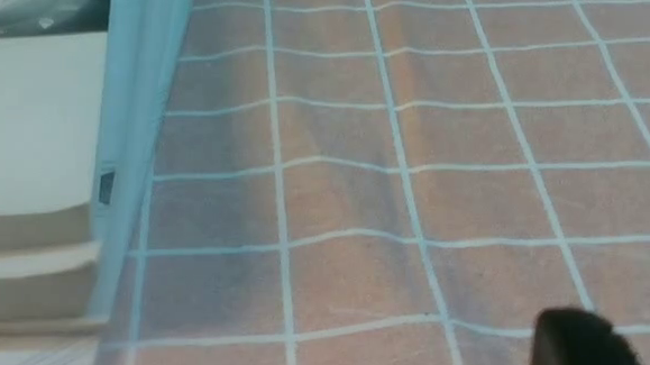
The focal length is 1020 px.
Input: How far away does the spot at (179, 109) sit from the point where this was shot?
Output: 0.374 m
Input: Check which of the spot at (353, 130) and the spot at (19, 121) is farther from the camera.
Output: the spot at (353, 130)
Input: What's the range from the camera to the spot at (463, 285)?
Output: 0.310 m
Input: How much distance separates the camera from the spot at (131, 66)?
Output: 0.338 m
